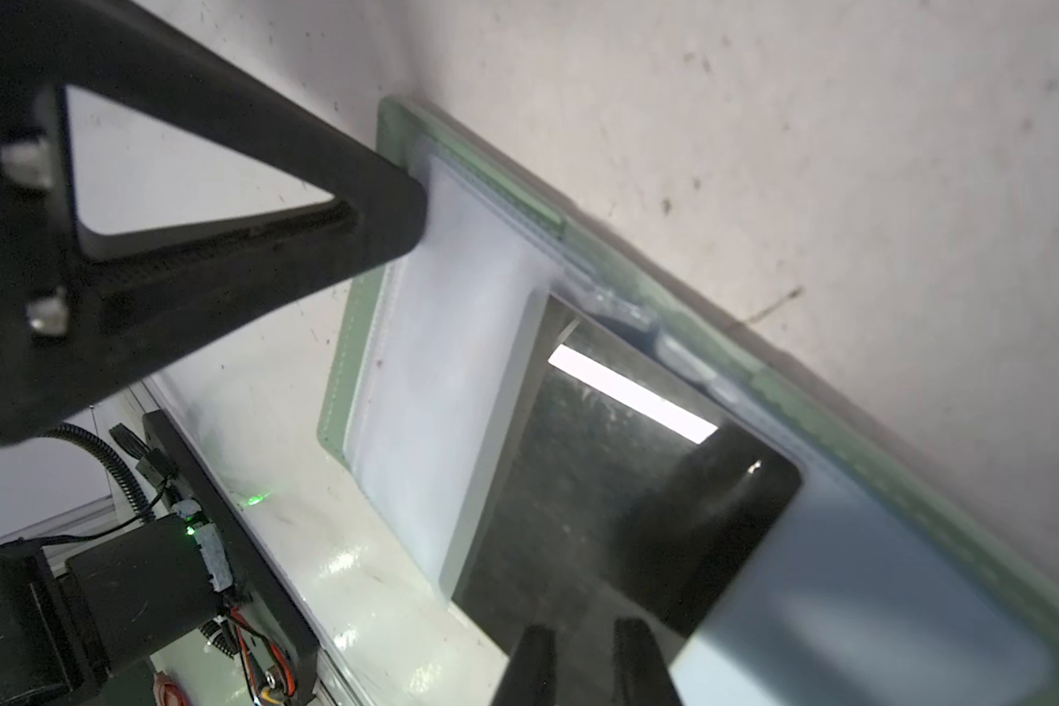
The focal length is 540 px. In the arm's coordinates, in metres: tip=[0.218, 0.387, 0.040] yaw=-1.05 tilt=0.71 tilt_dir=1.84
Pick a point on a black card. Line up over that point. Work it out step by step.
Black card: pixel (593, 507)
Where the gripper would land: (643, 588)
Error right in the picture ≈ -0.013 m
Error up in the picture ≈ 0.011 m
Picture right, in the arm's axes = (cos(yaw), sin(yaw)) = (cos(-1.05), sin(-1.05)) = (0.498, -0.867)
Picture up, in the arm's axes = (-sin(yaw), cos(yaw)) = (0.867, 0.498)
Move = error right × picture right + error up × picture up = -0.013 × (0.498, -0.867) + 0.011 × (0.867, 0.498) = (0.003, 0.017) m
Target = tip + move = (0.218, 0.387) + (0.003, 0.017) = (0.221, 0.404) m
Length of the move = √(0.003² + 0.017²) = 0.017 m
Lined up before moving (within 0.02 m)? 0.017 < 0.02, so yes
